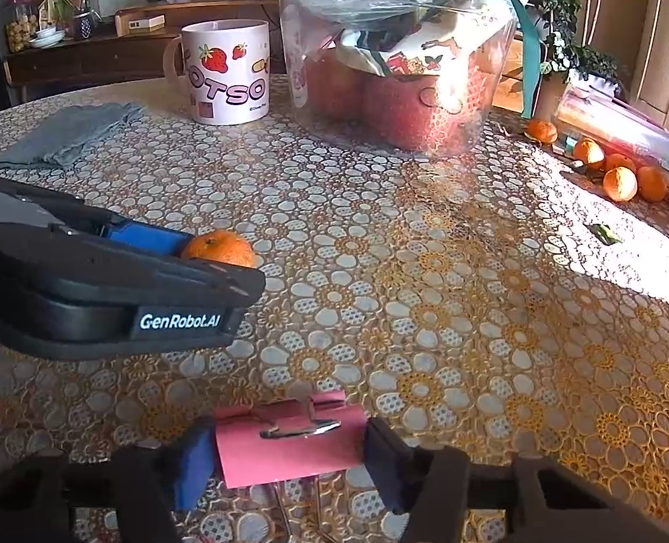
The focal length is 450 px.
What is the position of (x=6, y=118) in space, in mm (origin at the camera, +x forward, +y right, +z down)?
(458, -424, -219)

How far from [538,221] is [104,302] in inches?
11.58

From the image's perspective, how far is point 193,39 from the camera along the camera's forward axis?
13.68 inches

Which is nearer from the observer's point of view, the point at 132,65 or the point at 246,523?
the point at 246,523

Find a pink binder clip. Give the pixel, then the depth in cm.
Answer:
[291, 444], 11.8 cm

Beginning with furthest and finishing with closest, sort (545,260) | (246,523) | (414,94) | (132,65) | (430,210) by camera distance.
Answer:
1. (132,65)
2. (414,94)
3. (430,210)
4. (545,260)
5. (246,523)

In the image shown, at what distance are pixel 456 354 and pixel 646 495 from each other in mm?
115

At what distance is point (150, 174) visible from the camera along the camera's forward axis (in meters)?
0.32

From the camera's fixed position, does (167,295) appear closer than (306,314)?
Yes

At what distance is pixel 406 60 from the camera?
1.034 feet

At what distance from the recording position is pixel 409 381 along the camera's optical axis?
18.8 centimetres

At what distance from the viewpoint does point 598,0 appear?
120.2 centimetres

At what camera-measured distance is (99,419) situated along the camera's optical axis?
0.16 m

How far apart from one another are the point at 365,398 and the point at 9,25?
262.1 centimetres

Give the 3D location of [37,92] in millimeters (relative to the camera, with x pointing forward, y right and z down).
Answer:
(1881, -1533, -1007)

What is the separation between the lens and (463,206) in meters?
0.31

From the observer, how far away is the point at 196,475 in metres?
0.10

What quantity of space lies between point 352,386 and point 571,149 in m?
0.38
